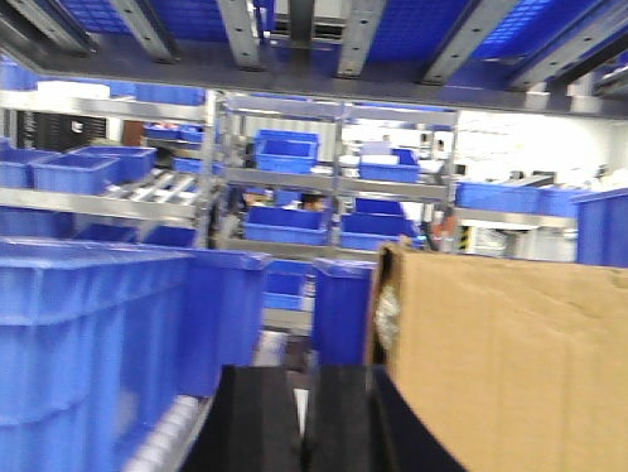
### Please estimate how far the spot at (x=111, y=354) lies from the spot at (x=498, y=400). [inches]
That's roughly 10.3 in.

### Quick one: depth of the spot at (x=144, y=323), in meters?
Approximately 0.523 m.

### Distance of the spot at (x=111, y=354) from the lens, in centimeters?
Roughly 43.4 cm.

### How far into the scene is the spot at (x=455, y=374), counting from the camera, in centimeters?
Looks like 40.9 cm.

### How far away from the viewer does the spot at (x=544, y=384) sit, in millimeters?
Approximately 402 mm.

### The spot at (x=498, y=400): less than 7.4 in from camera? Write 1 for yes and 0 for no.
0

